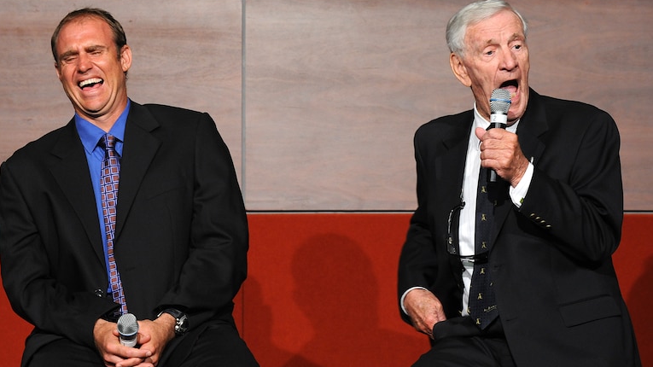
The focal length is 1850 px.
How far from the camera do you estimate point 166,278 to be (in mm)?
4547

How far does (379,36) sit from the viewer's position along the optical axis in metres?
6.38

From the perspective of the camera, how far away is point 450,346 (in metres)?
4.34

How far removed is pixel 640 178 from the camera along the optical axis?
6262 millimetres

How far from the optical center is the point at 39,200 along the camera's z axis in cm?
462

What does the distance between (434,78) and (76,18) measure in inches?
73.0

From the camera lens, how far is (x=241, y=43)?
638cm

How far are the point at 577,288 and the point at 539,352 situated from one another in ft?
0.59

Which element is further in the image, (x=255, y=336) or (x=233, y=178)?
(x=255, y=336)

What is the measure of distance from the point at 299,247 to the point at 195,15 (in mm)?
895

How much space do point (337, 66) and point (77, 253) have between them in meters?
2.05

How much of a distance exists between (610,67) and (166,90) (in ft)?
4.99

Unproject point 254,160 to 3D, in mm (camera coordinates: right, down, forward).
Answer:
(-245, -77, 6316)

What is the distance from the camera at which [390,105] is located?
635 centimetres

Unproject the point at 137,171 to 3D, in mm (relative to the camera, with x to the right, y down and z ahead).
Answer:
(-469, -29, 4601)

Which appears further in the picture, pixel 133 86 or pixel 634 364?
pixel 133 86

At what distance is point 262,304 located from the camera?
6144mm

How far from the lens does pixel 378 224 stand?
616 cm

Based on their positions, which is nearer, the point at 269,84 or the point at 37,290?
the point at 37,290

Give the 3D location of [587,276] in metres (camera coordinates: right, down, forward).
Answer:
(0.59, 0.21, 4.19)

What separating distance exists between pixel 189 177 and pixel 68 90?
409mm
